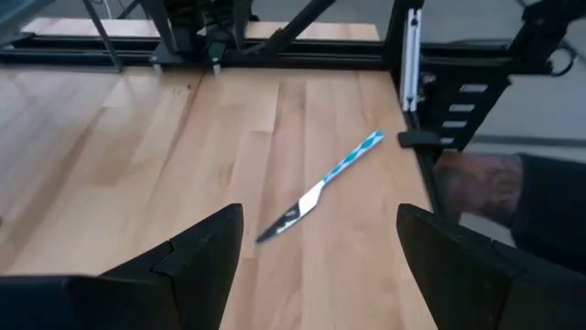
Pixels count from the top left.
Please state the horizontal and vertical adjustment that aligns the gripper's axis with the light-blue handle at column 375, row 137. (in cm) right 9.9 centimetres, down 4.5 centimetres
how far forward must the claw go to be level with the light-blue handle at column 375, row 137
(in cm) 30.1 centimetres
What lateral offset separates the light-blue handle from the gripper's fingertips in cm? right 9.9 centimetres
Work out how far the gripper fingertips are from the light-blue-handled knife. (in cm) 24.2 centimetres
